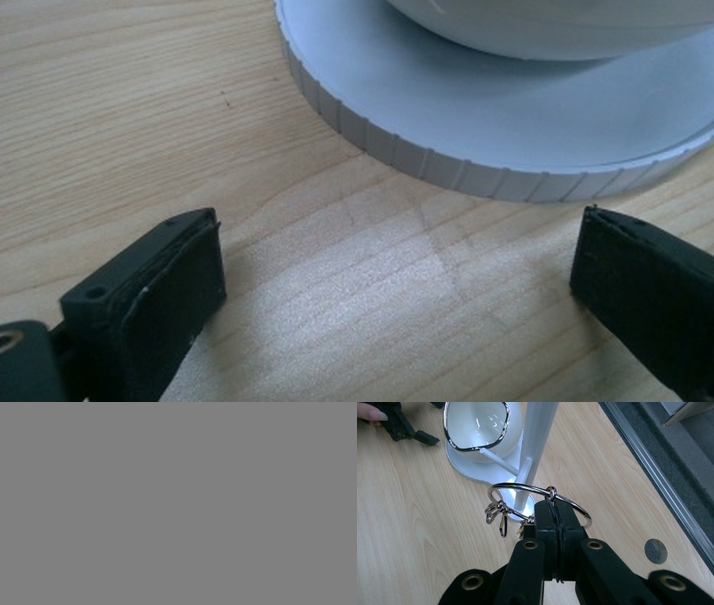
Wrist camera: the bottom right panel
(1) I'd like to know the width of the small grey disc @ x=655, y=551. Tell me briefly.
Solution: 5.0 centimetres or so.
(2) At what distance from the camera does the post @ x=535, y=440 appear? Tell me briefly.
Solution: About 14.1 centimetres.
